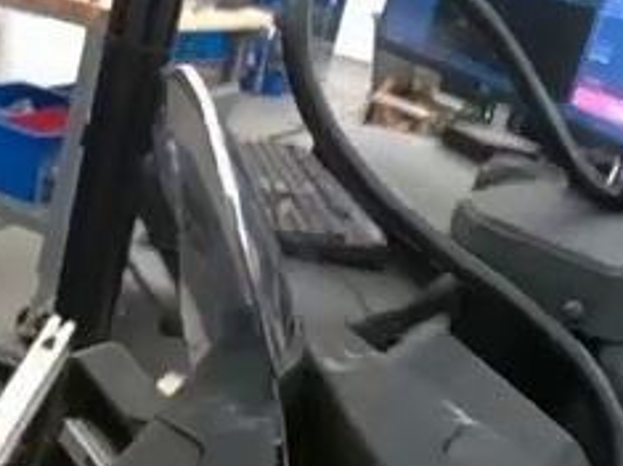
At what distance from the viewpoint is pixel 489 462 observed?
71mm

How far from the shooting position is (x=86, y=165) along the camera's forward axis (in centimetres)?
54.3

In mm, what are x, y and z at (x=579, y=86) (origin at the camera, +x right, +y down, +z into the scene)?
(291, -163, 986)

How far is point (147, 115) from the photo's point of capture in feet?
1.74

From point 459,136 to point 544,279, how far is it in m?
1.12

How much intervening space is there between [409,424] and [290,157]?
1174 millimetres

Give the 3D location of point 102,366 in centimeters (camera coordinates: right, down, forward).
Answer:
(-5.7, 3.6, 22.8)

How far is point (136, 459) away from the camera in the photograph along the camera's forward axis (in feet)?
0.22

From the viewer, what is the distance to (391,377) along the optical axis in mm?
87

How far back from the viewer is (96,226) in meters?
0.55

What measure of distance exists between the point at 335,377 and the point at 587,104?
37.18 inches

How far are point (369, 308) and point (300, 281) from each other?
0.251 feet

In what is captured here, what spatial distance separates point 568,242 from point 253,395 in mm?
178

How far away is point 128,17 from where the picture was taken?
1.676 ft

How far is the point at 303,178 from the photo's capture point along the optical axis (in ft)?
3.79

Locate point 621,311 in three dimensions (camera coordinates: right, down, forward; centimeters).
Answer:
(7.9, 2.0, 23.3)

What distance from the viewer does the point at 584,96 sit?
0.98m
